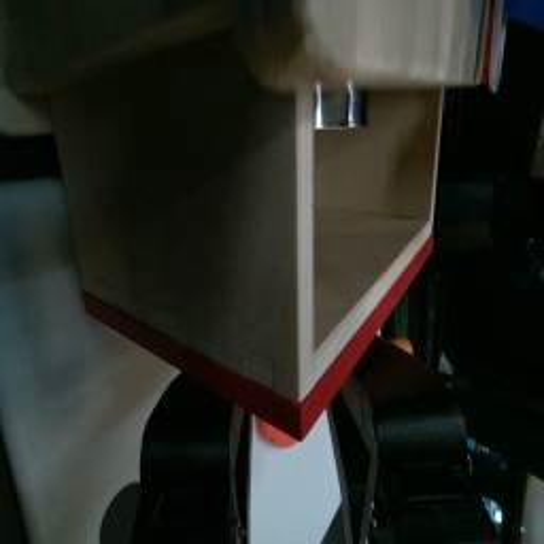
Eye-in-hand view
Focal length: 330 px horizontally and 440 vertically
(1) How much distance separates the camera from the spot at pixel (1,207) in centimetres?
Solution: 9.2
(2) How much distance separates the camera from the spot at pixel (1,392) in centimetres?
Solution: 9.8
